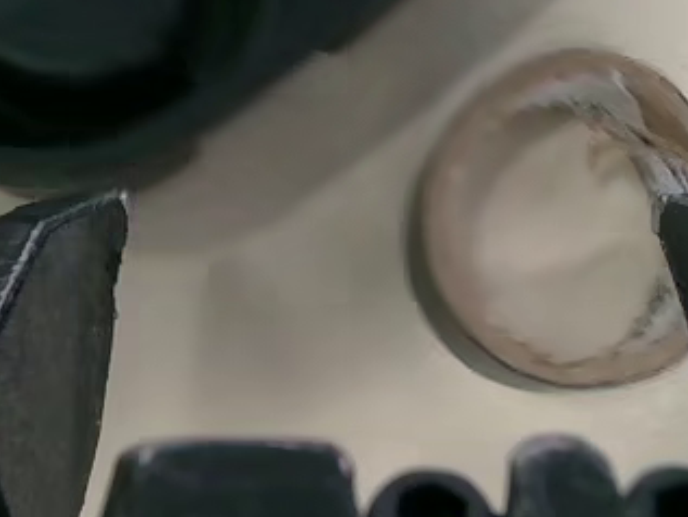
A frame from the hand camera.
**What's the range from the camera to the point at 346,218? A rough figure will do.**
The point at 346,218 sits about 14 cm away.

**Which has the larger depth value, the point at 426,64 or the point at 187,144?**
Farther: the point at 426,64

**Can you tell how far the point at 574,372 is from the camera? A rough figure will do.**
13 cm.

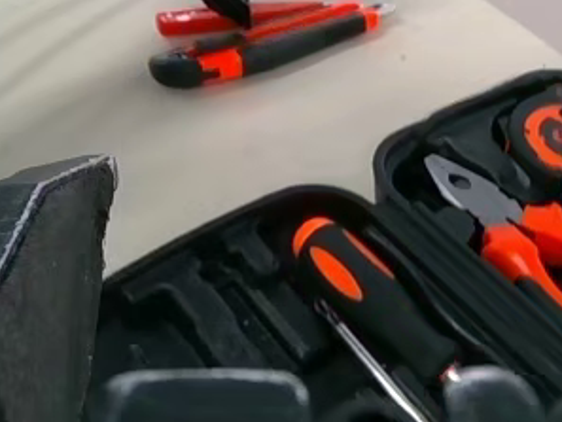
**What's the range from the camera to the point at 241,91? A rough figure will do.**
The point at 241,91 sits about 41 cm away.

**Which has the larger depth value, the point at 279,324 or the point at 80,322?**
Farther: the point at 279,324

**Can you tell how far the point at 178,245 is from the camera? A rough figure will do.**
30 cm.

